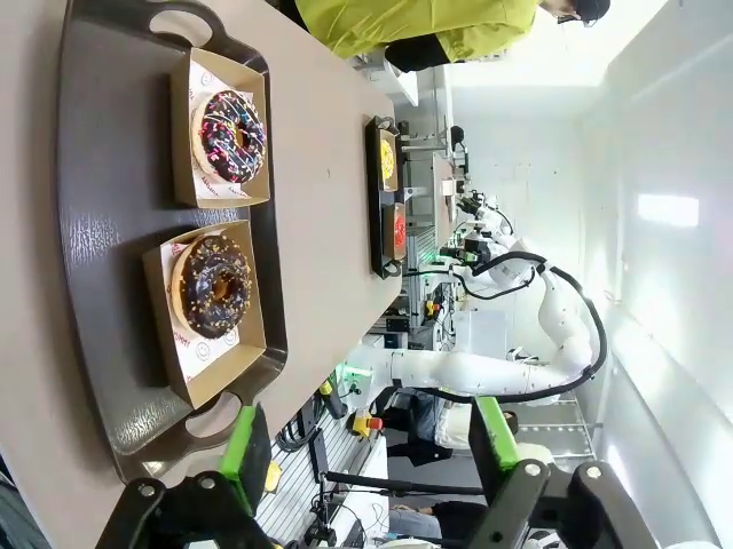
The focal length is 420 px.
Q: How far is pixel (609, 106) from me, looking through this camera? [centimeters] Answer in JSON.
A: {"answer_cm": 342.9}
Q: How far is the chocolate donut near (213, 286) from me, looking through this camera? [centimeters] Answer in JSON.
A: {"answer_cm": 35.7}
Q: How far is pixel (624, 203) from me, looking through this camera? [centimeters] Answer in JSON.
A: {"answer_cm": 343.8}
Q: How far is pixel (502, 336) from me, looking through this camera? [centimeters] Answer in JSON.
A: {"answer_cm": 327.7}
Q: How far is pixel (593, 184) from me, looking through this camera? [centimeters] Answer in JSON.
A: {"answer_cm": 407.1}
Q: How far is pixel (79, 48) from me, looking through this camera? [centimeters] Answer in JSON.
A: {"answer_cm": 22.0}
